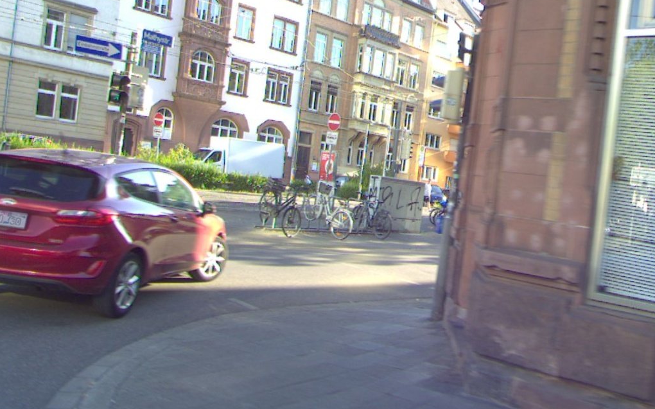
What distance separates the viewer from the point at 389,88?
54529mm

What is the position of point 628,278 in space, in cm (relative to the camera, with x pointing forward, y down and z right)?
(413, 50, 208)

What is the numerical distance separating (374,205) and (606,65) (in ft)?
51.1

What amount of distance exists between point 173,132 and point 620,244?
42.1 metres

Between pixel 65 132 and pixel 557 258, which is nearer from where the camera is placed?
pixel 557 258

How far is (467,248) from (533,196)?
2191mm

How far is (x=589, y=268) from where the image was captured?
4.03 meters

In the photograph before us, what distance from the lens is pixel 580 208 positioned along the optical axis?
13.4ft

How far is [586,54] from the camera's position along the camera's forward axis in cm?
407

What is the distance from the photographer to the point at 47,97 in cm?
4474

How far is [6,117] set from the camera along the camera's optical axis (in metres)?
38.2

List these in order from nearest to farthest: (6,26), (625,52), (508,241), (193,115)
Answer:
(625,52)
(508,241)
(6,26)
(193,115)

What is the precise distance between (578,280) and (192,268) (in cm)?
550

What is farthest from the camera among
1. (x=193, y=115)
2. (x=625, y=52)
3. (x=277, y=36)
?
(x=277, y=36)

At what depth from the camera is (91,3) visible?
40.2 meters

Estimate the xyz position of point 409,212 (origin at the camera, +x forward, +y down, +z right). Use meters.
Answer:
(20.29, 0.26, 2.66)

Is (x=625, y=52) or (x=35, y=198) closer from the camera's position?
(x=625, y=52)

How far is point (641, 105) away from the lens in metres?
4.10

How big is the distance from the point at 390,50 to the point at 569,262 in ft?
170

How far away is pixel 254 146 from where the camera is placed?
42.7m

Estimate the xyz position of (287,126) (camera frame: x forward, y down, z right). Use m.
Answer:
(49.80, -5.80, -2.93)

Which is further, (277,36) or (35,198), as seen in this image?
(277,36)

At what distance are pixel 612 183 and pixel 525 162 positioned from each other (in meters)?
0.63
